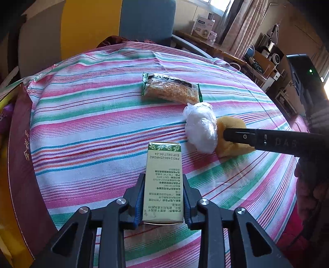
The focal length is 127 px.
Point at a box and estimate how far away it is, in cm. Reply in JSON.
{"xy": [163, 181], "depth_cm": 9.5}
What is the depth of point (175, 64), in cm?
29.9
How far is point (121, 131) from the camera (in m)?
0.149
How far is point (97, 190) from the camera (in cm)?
10.6
